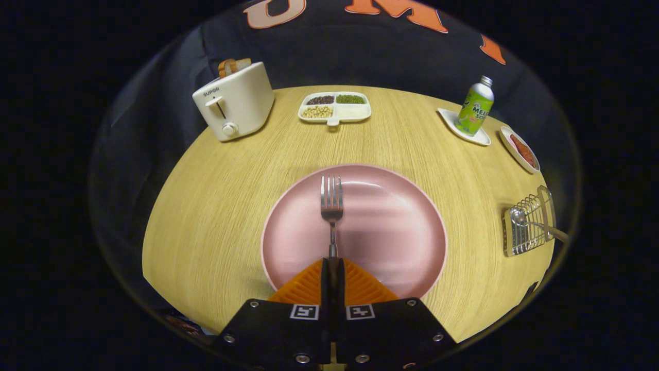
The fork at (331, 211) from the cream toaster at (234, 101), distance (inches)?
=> approx. 11.4 inches
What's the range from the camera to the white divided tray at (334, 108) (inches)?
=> approx. 13.3 inches
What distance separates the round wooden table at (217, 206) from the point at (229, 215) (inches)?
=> approx. 1.5 inches
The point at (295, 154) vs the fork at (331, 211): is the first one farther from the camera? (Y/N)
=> Y
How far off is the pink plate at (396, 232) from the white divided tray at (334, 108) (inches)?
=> approx. 12.5 inches
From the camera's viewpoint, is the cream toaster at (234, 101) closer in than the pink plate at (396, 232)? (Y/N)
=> N
